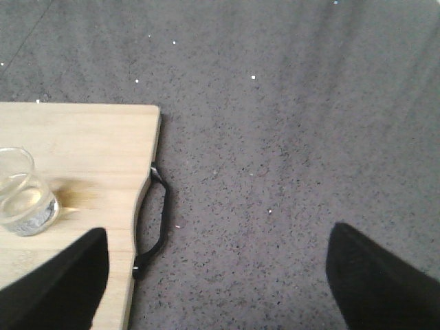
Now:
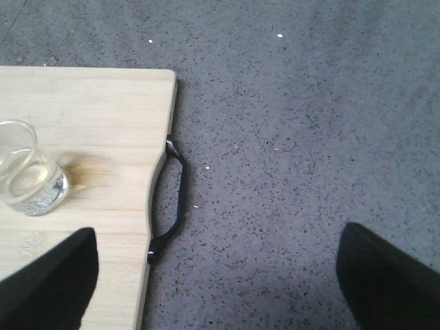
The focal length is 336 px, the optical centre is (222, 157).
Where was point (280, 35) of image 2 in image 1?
[253, 76]
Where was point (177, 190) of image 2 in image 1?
[160, 212]
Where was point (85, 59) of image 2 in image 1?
[76, 96]
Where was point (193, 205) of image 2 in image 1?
[175, 225]
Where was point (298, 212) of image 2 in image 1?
[271, 230]
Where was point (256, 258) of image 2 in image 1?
[233, 272]
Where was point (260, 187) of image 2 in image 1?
[236, 208]
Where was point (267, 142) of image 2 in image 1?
[243, 168]
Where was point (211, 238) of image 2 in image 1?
[192, 254]
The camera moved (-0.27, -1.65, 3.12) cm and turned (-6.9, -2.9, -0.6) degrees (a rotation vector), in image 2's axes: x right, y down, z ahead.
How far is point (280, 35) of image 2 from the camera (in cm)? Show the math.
In image 1: (253, 76)
Lens distortion: small
Corrected for the turn = (253, 76) rotated by (6.9, 2.9, 0.6) degrees = (273, 31)
Shift in x = 273 - 280 = -7 px, too small to triangulate
Depth by eye ~ 40.5 cm
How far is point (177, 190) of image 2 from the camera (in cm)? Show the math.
In image 1: (160, 212)
Lens distortion: small
Corrected for the turn = (160, 212) rotated by (6.9, 2.9, 0.6) degrees = (178, 170)
Shift in y = 170 - 190 = -20 px
Pixels from centre = 170 - 157 = 13 px
Depth = (focal length * move down - pixels from centre * move ahead) / shift = (336 * (-1.65) - 13 * 3.12) / (-20) = (-554.4 - 40.56) / (-20) = -594.96 / (-20) = 29.7 cm
